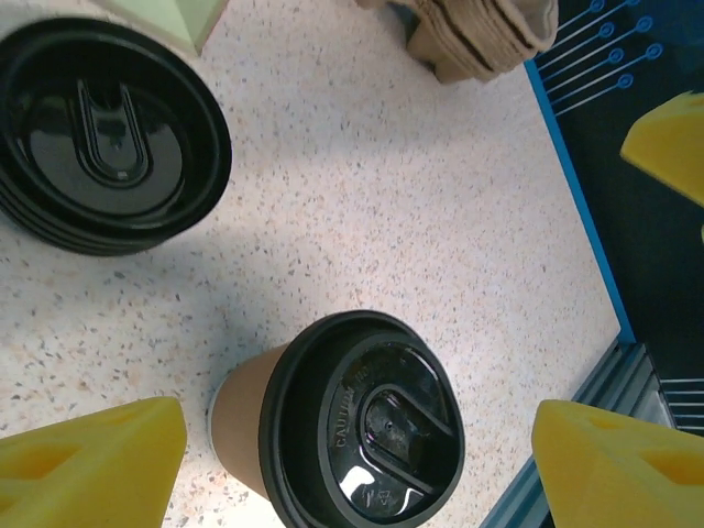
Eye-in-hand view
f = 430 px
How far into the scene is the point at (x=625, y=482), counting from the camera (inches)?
2.5 in
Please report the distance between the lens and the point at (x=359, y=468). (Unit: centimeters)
14.3 cm
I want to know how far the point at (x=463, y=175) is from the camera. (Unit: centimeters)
42.3 cm
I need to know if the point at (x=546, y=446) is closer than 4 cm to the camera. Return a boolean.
false
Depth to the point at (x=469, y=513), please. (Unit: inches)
12.5 in
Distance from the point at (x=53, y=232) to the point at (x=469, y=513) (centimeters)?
32.2 cm
